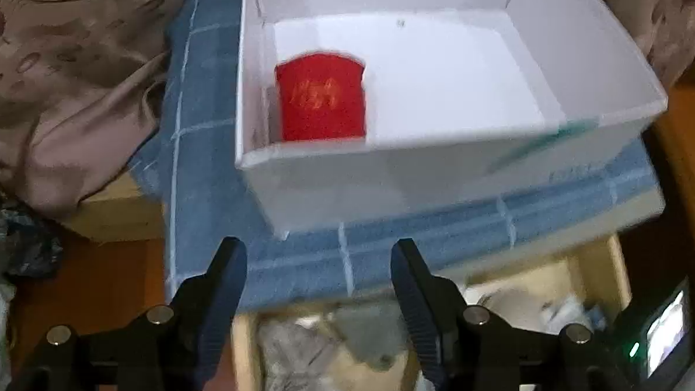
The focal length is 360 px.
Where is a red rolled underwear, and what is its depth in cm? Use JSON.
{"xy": [321, 100], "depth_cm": 24.2}
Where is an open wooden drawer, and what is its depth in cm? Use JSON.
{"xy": [592, 272], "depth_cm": 32.2}
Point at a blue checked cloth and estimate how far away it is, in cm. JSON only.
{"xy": [201, 167], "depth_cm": 28.3}
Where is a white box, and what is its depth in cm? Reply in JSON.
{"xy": [452, 155], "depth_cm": 17.5}
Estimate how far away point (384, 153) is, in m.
0.16
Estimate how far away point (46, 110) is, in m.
0.53
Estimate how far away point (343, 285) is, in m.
0.23
